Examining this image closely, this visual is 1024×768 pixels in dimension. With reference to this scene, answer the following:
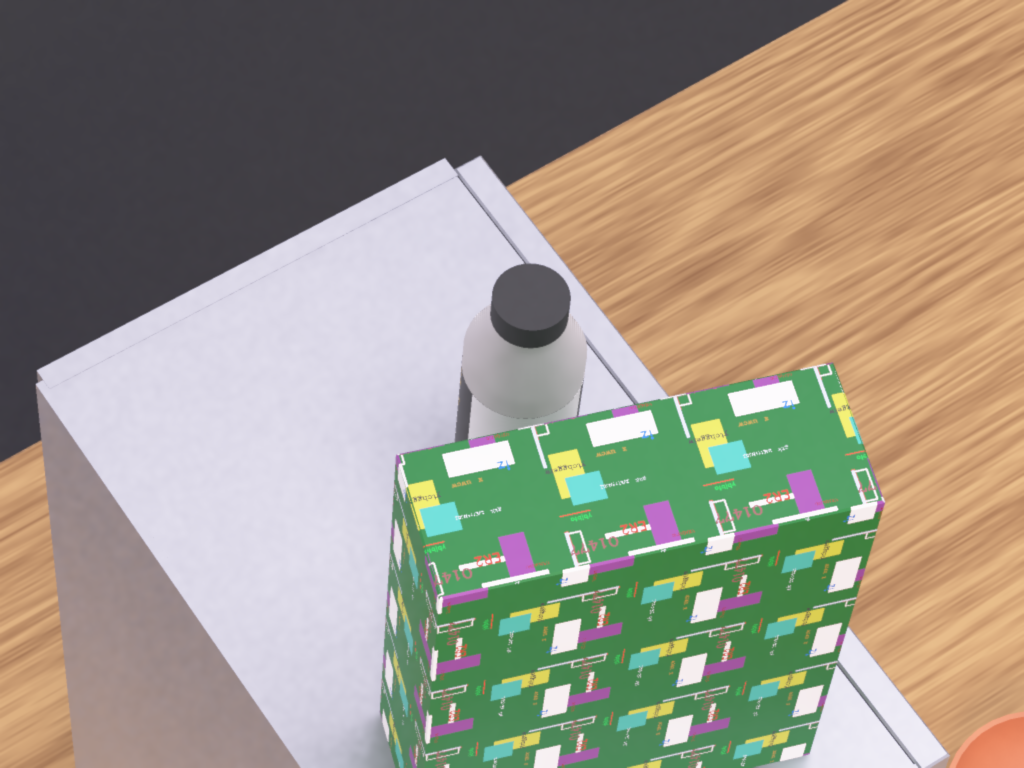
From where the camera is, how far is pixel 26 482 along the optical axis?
212.9 centimetres

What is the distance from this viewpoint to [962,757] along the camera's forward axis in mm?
2039

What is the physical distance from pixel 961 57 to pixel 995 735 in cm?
48.3

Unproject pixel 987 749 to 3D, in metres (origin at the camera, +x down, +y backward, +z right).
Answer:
(0.203, -2.055, 0.265)

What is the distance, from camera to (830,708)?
1.454 meters

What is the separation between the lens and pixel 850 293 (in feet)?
7.309

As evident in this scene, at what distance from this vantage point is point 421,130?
10.448ft

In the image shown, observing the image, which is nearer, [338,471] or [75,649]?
[338,471]

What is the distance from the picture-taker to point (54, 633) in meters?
2.081

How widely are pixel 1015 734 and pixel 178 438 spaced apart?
0.718 meters

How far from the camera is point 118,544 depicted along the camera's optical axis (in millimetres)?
1516

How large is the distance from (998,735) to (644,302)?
0.350 m

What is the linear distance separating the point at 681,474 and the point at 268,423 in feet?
0.937

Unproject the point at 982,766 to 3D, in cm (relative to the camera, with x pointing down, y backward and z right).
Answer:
(21.3, -205.6, 26.2)

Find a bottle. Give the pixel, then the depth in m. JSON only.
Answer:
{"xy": [521, 356], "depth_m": 1.405}

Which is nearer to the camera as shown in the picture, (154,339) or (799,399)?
(799,399)

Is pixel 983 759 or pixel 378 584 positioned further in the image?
pixel 983 759

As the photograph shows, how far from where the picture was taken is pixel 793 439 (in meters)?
1.277
